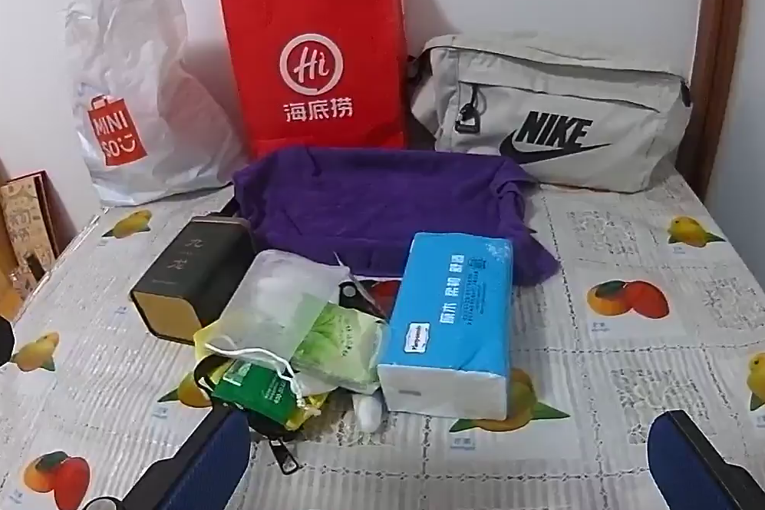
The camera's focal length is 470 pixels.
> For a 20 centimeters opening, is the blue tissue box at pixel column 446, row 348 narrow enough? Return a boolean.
true
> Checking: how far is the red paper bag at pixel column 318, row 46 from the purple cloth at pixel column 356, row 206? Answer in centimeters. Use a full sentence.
The red paper bag at pixel column 318, row 46 and the purple cloth at pixel column 356, row 206 are 21.9 centimeters apart.
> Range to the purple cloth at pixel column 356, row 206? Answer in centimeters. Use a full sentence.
Measured from the camera, the purple cloth at pixel column 356, row 206 is 56.5 centimeters away.
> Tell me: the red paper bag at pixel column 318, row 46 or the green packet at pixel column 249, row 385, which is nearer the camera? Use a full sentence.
From the camera's viewpoint, the closer of the red paper bag at pixel column 318, row 46 and the green packet at pixel column 249, row 385 is the green packet.
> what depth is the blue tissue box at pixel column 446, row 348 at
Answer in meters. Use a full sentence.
The estimated depth of the blue tissue box at pixel column 446, row 348 from the camera is 0.320 meters.
